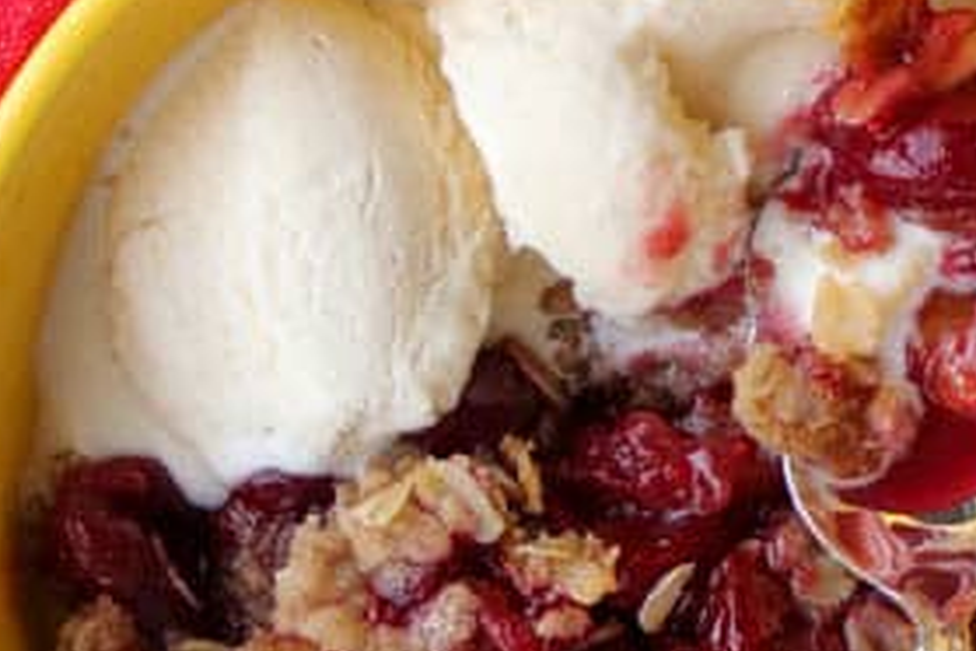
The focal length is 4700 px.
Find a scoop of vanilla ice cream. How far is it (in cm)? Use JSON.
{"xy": [274, 257], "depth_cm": 45.1}
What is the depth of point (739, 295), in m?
0.46
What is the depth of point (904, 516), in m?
0.45
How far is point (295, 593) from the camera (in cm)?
45.6
